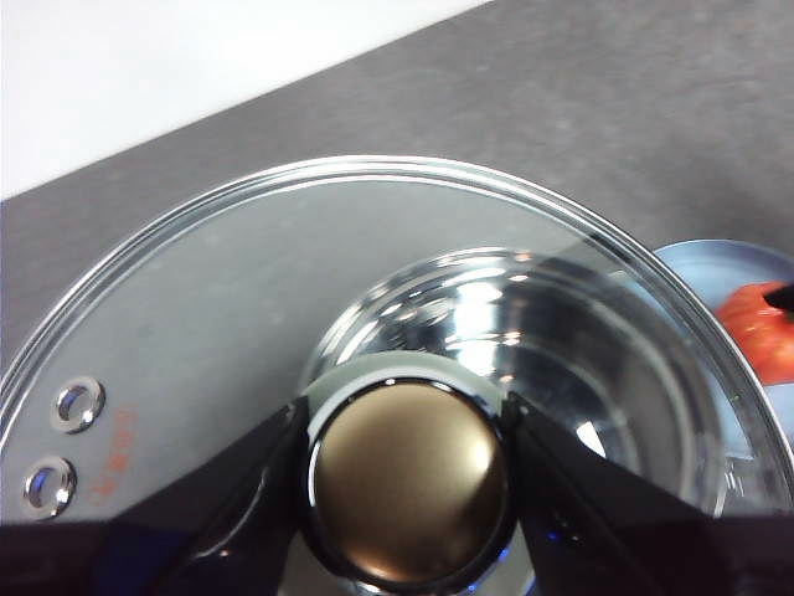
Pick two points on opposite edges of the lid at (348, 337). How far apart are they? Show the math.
Physical size ≈ 20.7 cm
Edge pixels: (27, 342), (722, 332)
Size in pixels = √((722 − 27)² + (342 − 332)²) = 695 px
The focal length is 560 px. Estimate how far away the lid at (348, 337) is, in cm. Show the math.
Distance = focal length × physical size ÷ size in pixels = 560 × 20.7 ÷ 695 = 16.7 cm
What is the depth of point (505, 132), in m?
0.674
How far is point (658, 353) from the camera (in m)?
0.173
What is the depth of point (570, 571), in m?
0.092
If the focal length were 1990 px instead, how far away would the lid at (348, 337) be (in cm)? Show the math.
Distance = focal length × physical size ÷ size in pixels = 1990 × 20.7 ÷ 695 = 59.3 cm
